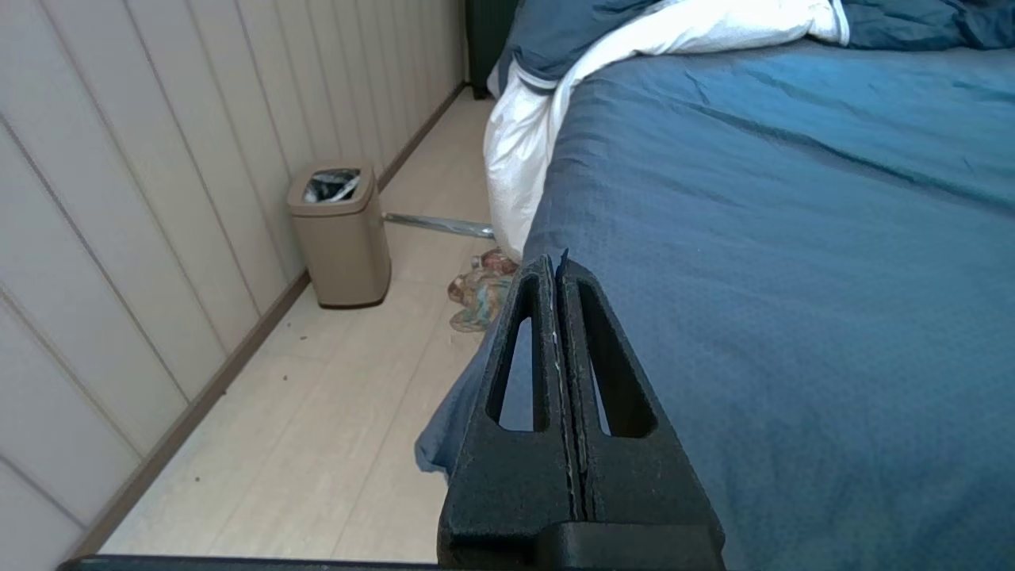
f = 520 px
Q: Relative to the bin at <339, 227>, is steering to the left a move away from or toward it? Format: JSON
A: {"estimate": "toward"}
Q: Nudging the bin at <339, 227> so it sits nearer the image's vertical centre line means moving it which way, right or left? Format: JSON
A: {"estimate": "right"}
